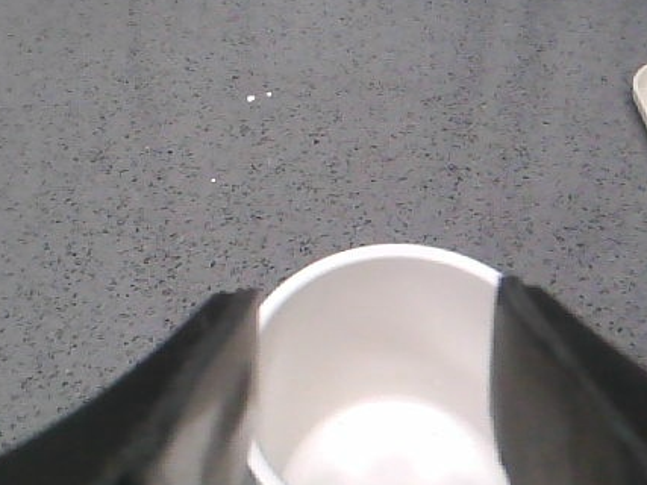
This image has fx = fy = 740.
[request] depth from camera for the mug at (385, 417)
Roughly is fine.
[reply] About 29 centimetres from the camera.
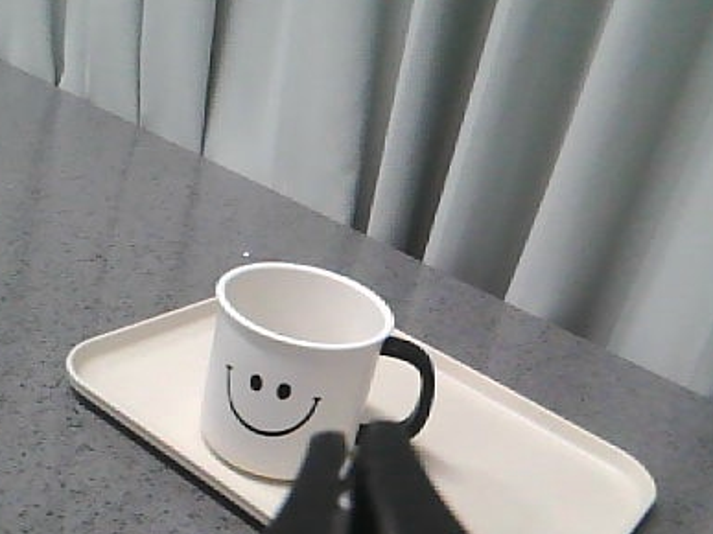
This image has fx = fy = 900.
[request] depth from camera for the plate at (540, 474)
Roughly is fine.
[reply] About 53 centimetres from the camera.
